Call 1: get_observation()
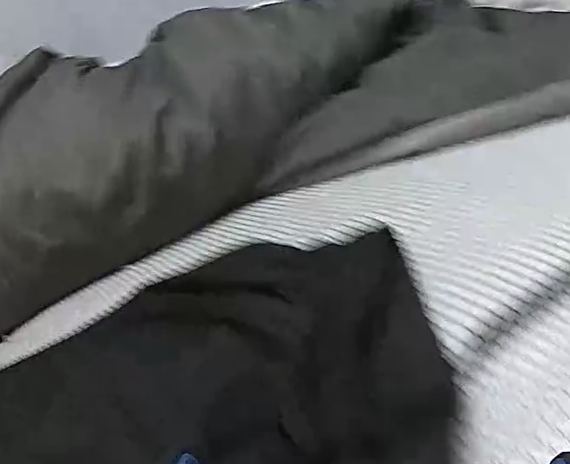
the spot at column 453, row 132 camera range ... 22in
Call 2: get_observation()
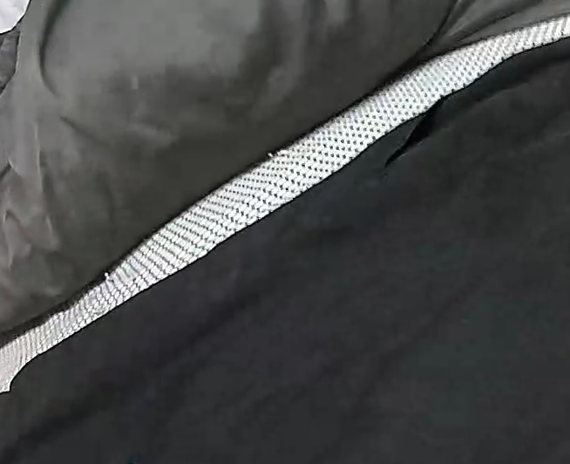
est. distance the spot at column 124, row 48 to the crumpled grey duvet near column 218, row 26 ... 4in
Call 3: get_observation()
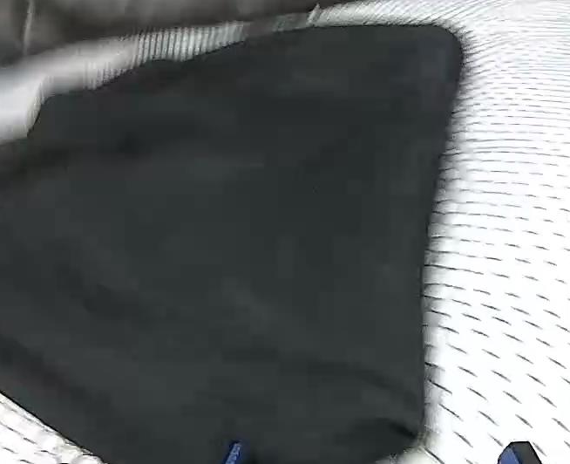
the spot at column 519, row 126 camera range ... 10in
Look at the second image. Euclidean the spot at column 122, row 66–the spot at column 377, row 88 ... 9in
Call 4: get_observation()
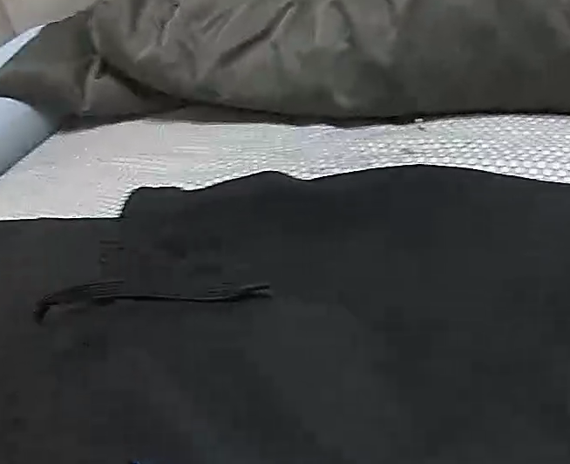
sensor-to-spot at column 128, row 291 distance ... 12in
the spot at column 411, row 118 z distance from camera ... 21in
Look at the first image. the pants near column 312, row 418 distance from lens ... 9in
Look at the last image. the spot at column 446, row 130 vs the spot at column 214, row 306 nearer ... the spot at column 214, row 306
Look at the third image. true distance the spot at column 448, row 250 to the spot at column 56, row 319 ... 7in
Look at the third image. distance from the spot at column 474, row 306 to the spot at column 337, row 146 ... 4in
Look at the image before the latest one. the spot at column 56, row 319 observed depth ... 9in
